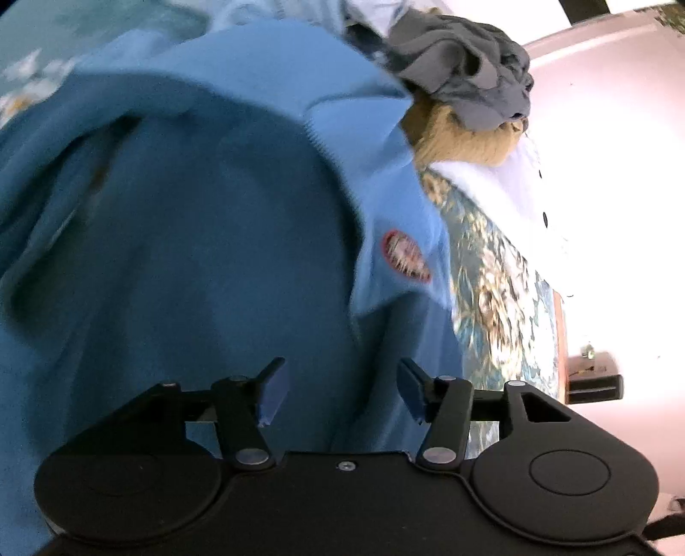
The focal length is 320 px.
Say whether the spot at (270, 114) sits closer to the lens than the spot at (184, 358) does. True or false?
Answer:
False.
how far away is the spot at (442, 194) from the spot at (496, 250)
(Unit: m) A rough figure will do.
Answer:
About 0.18 m, straight-line.
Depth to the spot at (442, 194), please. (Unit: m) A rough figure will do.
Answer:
About 0.42 m from the camera.
